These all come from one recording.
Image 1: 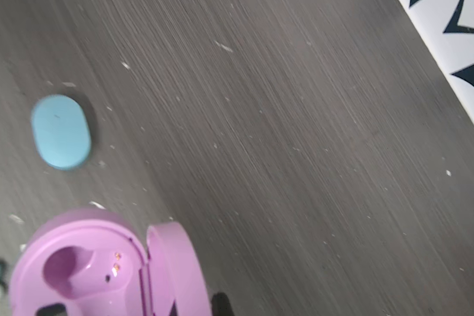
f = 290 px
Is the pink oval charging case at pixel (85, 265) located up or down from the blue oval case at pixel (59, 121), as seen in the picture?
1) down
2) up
1) down
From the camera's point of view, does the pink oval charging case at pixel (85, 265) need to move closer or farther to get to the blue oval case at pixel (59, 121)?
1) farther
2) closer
1) farther
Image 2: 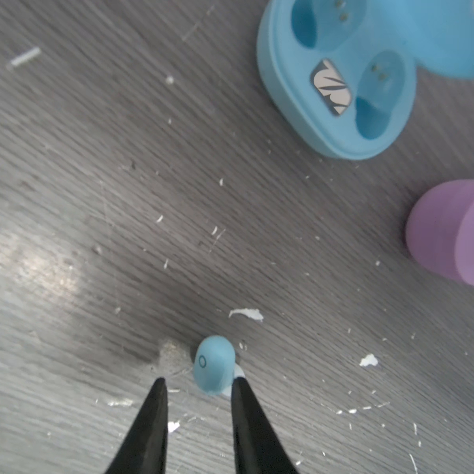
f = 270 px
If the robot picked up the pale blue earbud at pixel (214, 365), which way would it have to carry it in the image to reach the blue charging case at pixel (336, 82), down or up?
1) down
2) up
2) up
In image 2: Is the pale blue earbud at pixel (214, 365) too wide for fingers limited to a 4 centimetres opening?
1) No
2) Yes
1) No
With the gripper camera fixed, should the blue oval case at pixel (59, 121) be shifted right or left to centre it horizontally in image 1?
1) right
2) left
1) right
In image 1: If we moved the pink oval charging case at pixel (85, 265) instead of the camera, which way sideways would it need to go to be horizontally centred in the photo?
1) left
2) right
2) right
